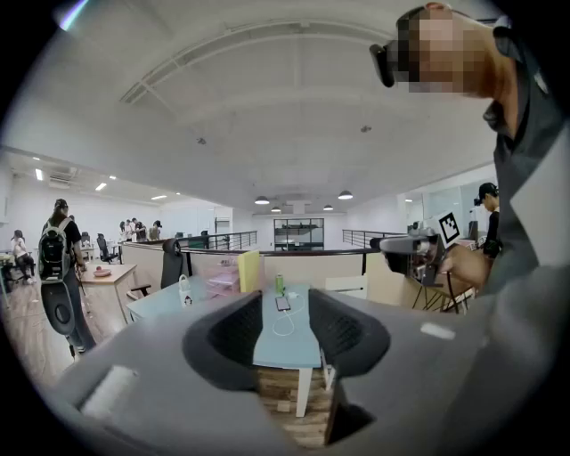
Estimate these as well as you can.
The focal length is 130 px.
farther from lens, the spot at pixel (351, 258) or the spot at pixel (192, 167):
The spot at pixel (192, 167)
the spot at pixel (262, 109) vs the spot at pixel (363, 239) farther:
The spot at pixel (363, 239)
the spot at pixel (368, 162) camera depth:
3.59 meters
